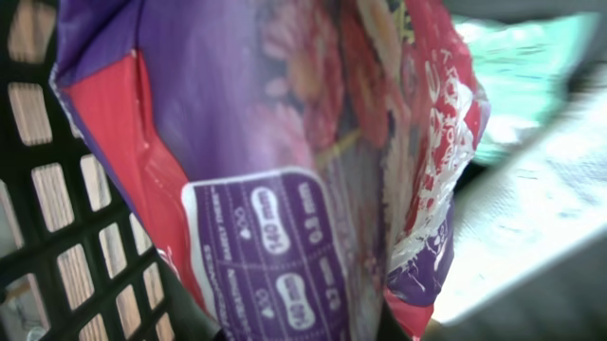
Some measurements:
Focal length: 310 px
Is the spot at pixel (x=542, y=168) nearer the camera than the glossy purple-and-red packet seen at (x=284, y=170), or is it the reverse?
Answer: The glossy purple-and-red packet seen at (x=284, y=170), by the look of it.
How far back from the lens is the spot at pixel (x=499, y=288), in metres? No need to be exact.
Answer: The depth is 0.16 m.
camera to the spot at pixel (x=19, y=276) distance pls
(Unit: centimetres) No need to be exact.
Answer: Its depth is about 11 cm.
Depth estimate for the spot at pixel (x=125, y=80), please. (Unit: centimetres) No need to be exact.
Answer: The depth is 6 cm.
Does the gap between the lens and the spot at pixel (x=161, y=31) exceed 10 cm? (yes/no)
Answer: no
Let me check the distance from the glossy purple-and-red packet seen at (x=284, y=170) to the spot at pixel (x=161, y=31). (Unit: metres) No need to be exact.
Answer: I'd say 0.04 m.
